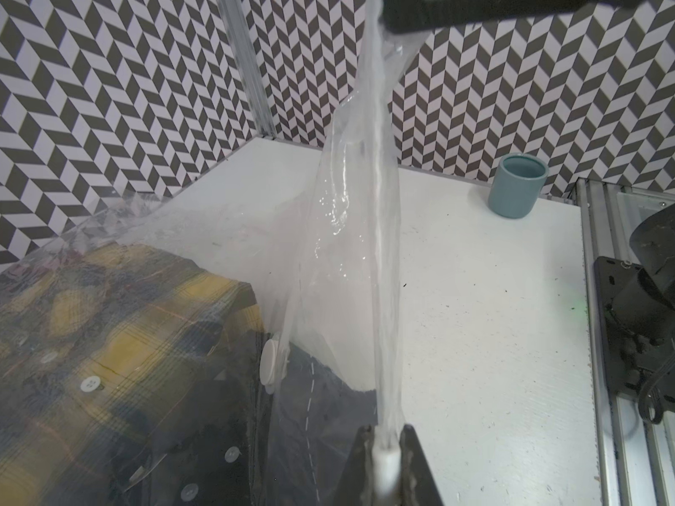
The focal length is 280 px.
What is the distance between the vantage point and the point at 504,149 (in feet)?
1.75

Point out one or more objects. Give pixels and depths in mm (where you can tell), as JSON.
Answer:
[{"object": "vacuum bag", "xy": [354, 218]}, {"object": "teal cup", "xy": [519, 186], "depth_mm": 411}]

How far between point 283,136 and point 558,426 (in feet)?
2.45

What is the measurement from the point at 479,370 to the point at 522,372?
4.5 centimetres

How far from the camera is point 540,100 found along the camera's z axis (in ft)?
1.53

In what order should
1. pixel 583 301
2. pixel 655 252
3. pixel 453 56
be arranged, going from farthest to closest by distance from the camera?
pixel 453 56 → pixel 583 301 → pixel 655 252

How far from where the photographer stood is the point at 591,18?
0.39 metres

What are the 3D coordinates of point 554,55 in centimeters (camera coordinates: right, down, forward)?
(34.0, -29.1, 42.6)

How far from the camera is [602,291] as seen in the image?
327mm

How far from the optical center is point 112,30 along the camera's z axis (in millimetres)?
461

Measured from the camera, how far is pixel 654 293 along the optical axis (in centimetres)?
25.8

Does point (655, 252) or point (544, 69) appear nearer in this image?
point (655, 252)

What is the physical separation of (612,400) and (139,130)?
2.451ft

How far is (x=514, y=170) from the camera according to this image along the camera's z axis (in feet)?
1.45

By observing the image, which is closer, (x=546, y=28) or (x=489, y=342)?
(x=489, y=342)

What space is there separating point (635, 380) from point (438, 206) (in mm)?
316

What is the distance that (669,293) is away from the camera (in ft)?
0.73

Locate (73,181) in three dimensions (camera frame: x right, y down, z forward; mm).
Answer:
(-398, -100, 470)
